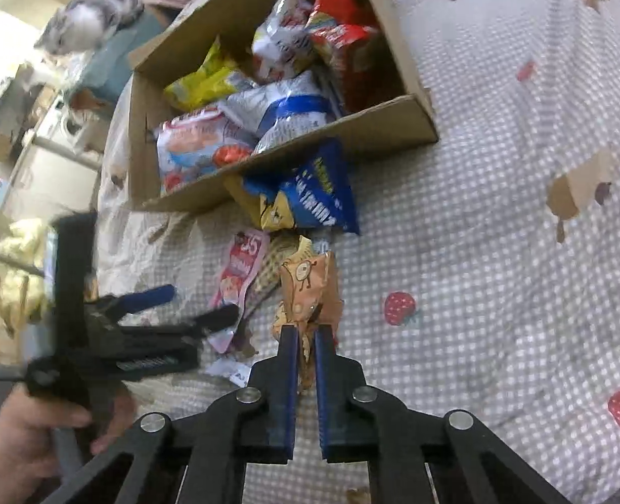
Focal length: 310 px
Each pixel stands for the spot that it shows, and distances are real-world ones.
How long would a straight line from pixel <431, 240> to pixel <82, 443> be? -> That's roughly 28.1 centimetres.
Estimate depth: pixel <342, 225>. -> I'd say 22.1 centimetres.
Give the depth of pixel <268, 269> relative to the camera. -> Around 24.6 centimetres.
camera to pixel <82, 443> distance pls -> I'd say 14.1 centimetres.
